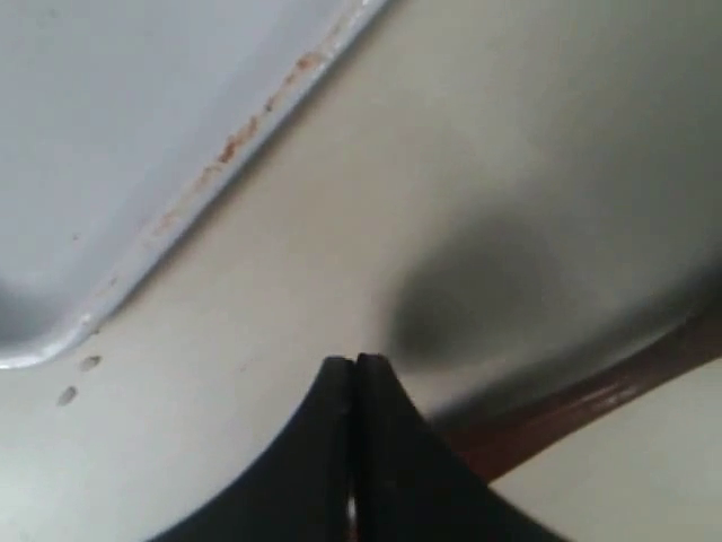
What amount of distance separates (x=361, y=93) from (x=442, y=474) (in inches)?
3.40

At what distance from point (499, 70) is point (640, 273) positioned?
5.7 centimetres

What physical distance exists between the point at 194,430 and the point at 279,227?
0.059 m

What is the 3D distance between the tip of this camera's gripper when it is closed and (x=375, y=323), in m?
0.022

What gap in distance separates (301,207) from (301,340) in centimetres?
3.3

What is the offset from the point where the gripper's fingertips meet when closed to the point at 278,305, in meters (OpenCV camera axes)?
(-0.020, -0.017, 0.018)

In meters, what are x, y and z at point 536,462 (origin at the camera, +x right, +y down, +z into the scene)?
(0.044, 0.053, 0.138)

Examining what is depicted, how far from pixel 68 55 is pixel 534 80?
0.358 ft

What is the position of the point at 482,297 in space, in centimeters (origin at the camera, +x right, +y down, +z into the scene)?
(2.9, 1.2, 13.3)

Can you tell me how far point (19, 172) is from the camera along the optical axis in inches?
5.47

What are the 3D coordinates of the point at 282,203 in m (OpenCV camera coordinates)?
(-0.019, -0.011, 0.135)

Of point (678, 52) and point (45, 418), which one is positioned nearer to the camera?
point (678, 52)

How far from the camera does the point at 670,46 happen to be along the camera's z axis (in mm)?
121

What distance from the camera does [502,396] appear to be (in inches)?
5.37

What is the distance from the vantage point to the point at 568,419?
130mm

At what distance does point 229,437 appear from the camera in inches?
5.72

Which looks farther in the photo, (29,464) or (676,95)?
(29,464)

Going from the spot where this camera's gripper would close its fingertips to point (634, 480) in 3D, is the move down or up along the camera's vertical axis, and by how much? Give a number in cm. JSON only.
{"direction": "down", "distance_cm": 2.5}

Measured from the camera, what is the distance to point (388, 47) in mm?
127

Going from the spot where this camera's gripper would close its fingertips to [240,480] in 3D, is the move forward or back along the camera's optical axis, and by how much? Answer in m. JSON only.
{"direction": "back", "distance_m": 0.048}

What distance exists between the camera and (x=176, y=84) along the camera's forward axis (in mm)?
132

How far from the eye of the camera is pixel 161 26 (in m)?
0.130

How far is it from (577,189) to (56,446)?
0.149 m

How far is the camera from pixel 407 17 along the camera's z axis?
0.126 metres
